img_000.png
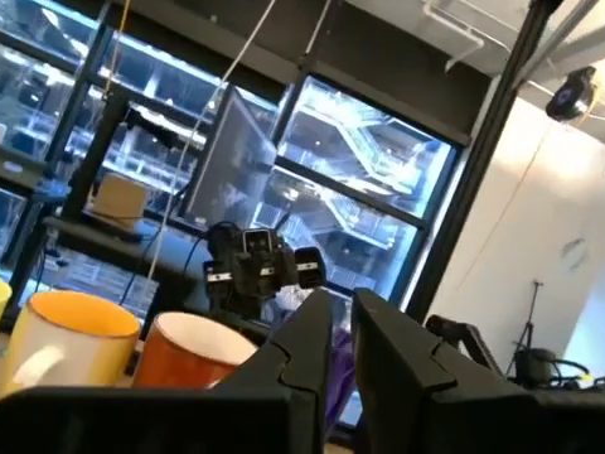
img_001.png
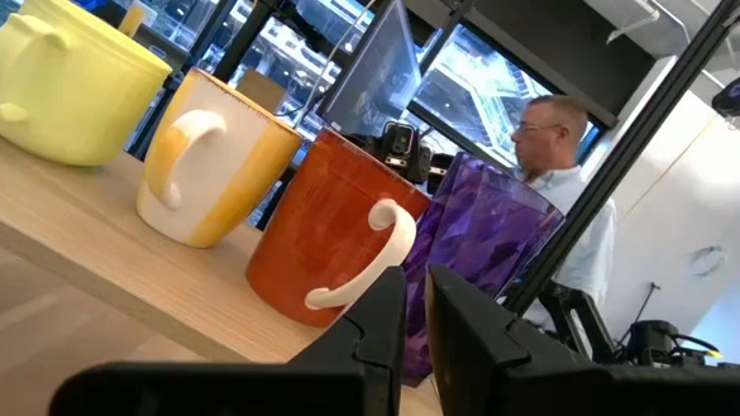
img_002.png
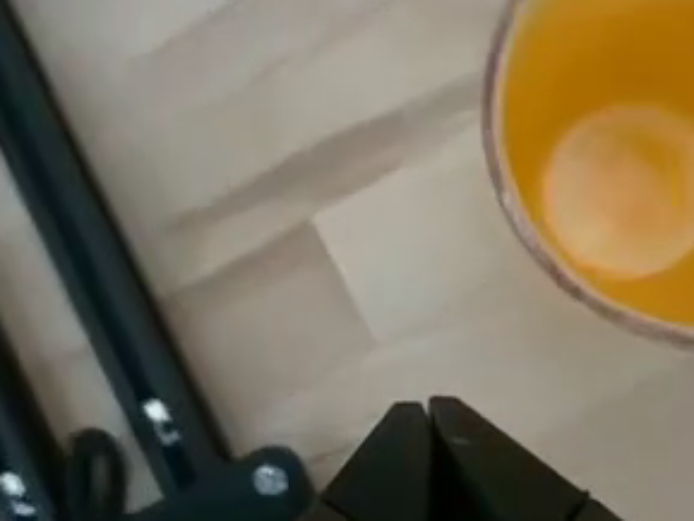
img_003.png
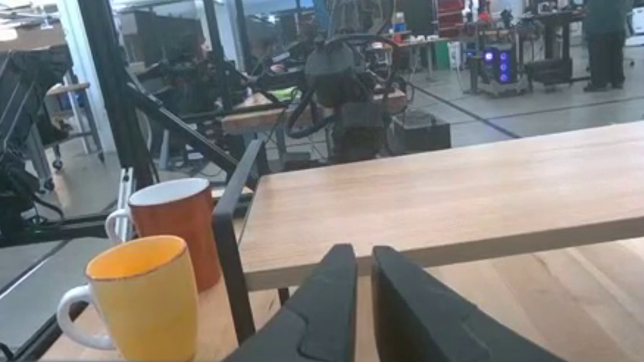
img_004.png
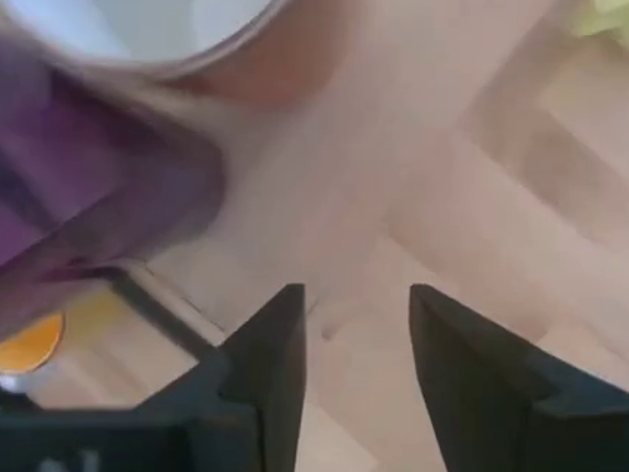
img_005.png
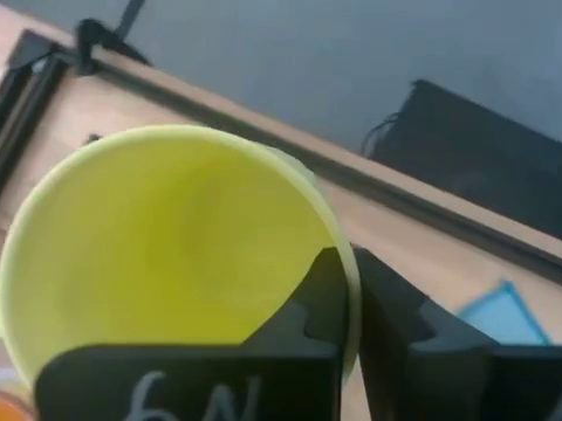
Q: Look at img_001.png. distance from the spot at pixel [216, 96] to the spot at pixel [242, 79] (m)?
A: 1.10
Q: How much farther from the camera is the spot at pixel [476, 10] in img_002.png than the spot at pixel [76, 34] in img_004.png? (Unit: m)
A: 0.14
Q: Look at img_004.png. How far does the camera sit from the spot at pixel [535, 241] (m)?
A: 0.34
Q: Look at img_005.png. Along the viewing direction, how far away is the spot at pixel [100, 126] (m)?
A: 0.52
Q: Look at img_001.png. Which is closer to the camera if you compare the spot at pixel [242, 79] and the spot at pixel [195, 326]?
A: spot at pixel [195, 326]
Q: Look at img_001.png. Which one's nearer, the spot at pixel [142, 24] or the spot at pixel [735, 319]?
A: spot at pixel [142, 24]
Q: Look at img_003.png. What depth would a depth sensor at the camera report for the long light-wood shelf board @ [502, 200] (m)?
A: 0.30
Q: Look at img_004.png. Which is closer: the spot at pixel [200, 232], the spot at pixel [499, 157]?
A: spot at pixel [200, 232]
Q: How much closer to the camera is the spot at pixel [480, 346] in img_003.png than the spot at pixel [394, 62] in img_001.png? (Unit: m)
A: 1.17
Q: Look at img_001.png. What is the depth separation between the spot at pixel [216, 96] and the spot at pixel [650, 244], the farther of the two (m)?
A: 3.11
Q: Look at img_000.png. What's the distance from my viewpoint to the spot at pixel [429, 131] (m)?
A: 3.75
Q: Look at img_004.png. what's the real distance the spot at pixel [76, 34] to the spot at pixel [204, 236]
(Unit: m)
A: 0.13
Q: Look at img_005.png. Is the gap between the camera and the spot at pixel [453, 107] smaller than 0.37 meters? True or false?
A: false
